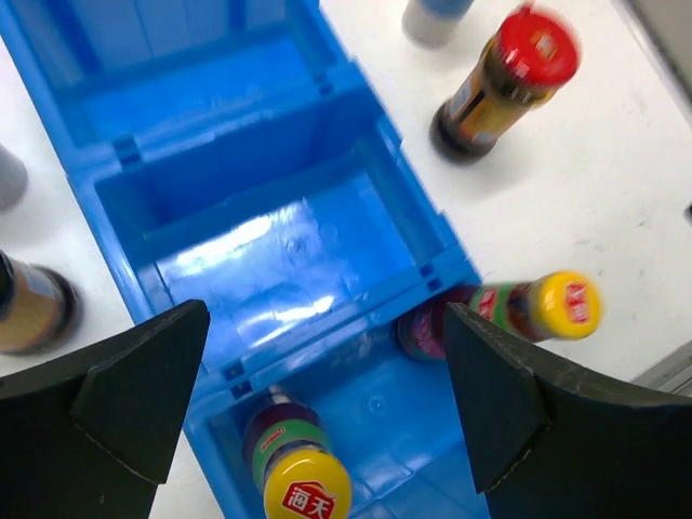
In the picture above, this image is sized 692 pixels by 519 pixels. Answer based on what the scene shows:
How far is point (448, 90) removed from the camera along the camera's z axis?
0.45 metres

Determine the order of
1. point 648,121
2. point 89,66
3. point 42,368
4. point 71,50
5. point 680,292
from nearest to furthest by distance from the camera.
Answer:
point 42,368 → point 71,50 → point 89,66 → point 680,292 → point 648,121

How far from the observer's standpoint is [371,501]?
1.117ft

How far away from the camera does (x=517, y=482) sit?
0.284ft

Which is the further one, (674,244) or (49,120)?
(674,244)

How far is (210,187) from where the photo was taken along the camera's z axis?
1.090ft

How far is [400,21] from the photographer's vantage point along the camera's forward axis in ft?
1.50

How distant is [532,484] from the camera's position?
0.262 ft

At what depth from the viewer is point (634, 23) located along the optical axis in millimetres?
533

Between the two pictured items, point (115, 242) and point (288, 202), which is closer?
point (115, 242)

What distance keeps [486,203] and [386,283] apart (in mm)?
211

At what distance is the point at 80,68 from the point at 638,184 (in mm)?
573

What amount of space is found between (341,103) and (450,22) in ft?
0.67

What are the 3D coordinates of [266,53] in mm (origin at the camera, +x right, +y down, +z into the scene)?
(-69, -205, 410)

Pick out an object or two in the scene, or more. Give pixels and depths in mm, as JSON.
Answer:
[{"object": "blue plastic bin", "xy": [270, 260], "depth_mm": 368}]

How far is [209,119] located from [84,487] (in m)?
0.23

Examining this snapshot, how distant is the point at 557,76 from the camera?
1.002 ft

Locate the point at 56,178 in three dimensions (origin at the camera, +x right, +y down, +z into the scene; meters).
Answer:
(-0.234, -0.071, 0.350)
